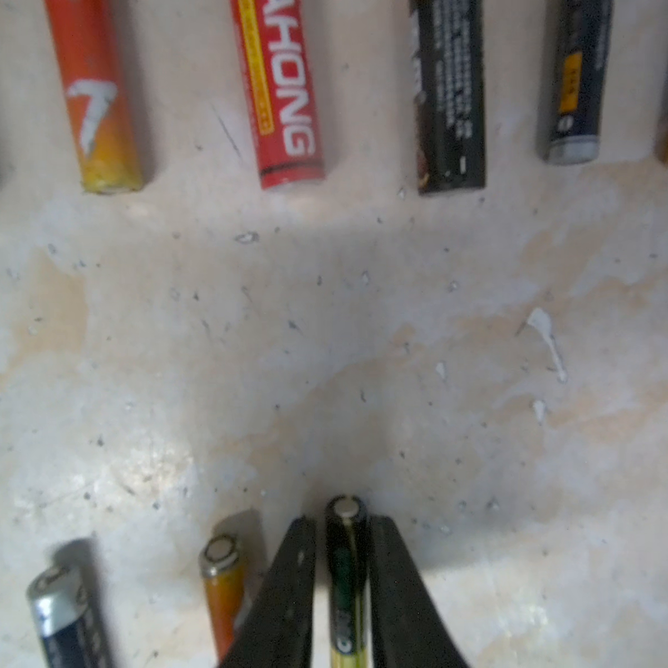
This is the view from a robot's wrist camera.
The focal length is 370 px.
Please tell me how far I should go up or down in the gripper frame to center on the black-green battery near (347,584). I need it in meters. Answer: About 0.003 meters down.
